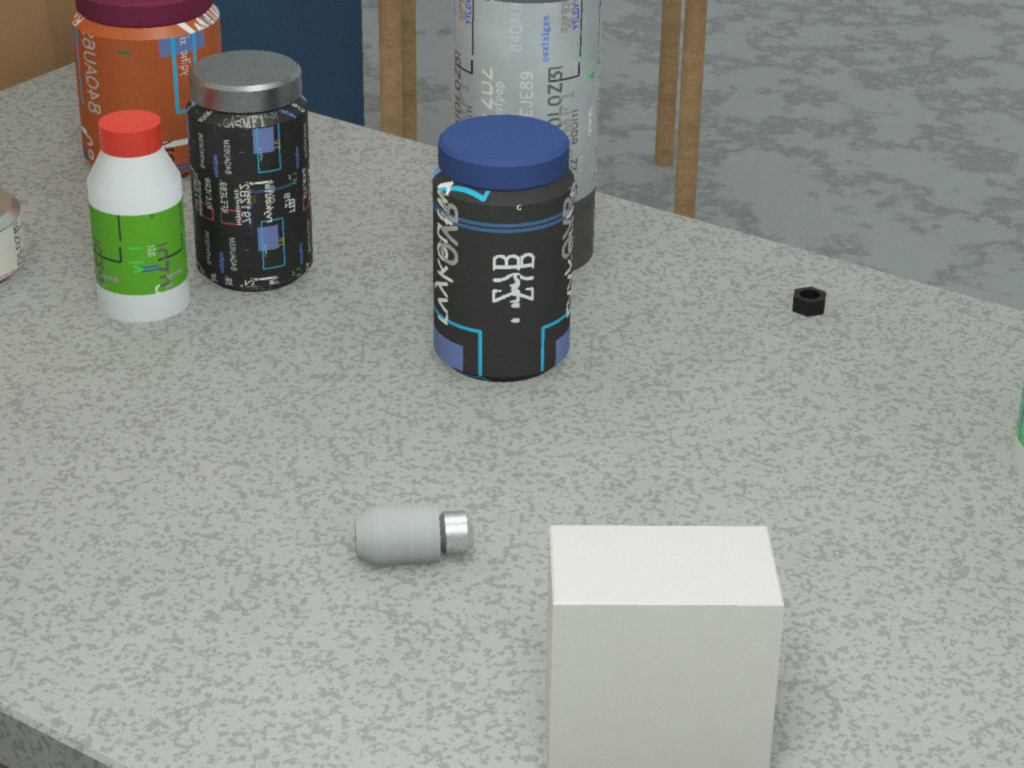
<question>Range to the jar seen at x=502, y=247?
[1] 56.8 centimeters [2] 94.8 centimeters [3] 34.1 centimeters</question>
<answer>[2] 94.8 centimeters</answer>
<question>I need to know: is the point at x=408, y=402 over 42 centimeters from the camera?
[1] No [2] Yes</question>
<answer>[2] Yes</answer>
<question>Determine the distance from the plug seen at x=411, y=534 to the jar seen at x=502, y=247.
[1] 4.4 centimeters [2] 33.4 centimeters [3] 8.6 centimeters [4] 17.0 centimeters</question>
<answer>[4] 17.0 centimeters</answer>
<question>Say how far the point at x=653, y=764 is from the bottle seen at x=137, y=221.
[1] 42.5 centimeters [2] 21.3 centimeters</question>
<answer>[1] 42.5 centimeters</answer>
